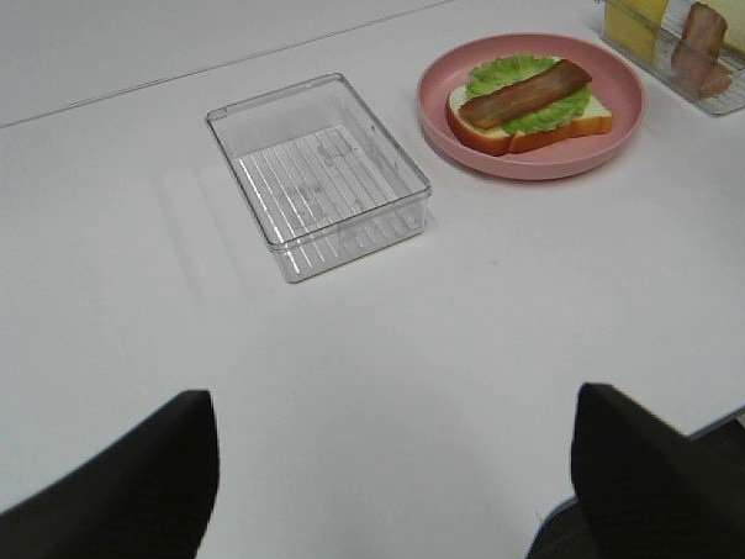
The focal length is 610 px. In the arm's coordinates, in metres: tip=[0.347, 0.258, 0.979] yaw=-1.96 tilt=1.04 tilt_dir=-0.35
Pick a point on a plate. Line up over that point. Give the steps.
Plate: at (530, 167)
Going straight down, the gripper lands: below the picture
Offset right in the picture ≈ 0.108 m
Offset up in the picture ≈ 0.339 m
Picture right, in the arm's axes = (cos(yaw), sin(yaw)) = (cos(-1.96), sin(-1.96)) = (-0.379, -0.925)
Picture up, in the arm's axes = (-sin(yaw), cos(yaw)) = (0.925, -0.379)
Move = offset right × picture right + offset up × picture up = 0.108 × (-0.379, -0.925) + 0.339 × (0.925, -0.379) = (0.273, -0.228) m
Target = tip + move = (0.347, 0.258) + (0.273, -0.228) = (0.620, 0.030) m
Length of the move = √(0.273² + (-0.228)²) = 0.356 m
Lined up before moving (within 0.02 m)? 0.356 ≥ 0.02, so no
